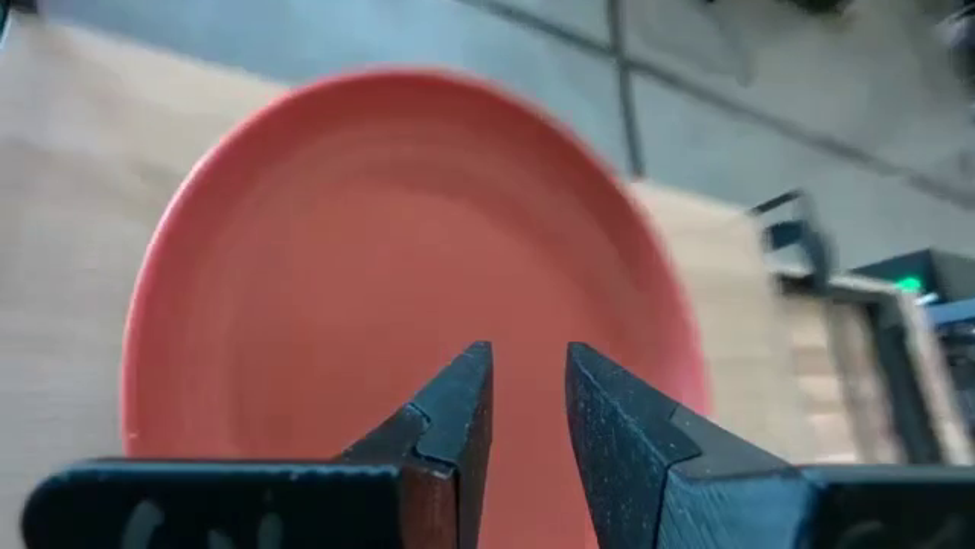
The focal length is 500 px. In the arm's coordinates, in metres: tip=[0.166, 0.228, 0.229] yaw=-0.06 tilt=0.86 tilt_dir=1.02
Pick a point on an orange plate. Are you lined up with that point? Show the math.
Orange plate: pixel (401, 223)
Going straight down, the gripper lands at: (397, 413)
Gap right in the image ≈ -0.011 m
Gap up in the image ≈ 0.067 m
Image right, in the arm's axes = (cos(yaw), sin(yaw)) = (cos(-0.06), sin(-0.06)) = (0.998, -0.060)
Image up, in the arm's axes = (-sin(yaw), cos(yaw)) = (0.060, 0.998)
Move = gap right × image right + gap up × image up = -0.011 × (0.998, -0.060) + 0.067 × (0.060, 0.998) = (-0.007, 0.068) m
Goal = tip + move = (0.166, 0.228) + (-0.007, 0.068) = (0.159, 0.296) m
Distance to move = √((-0.007)² + 0.068²) = 0.068 m
Lined up (within 0.02 m)? 0.068 ≥ 0.02, so no
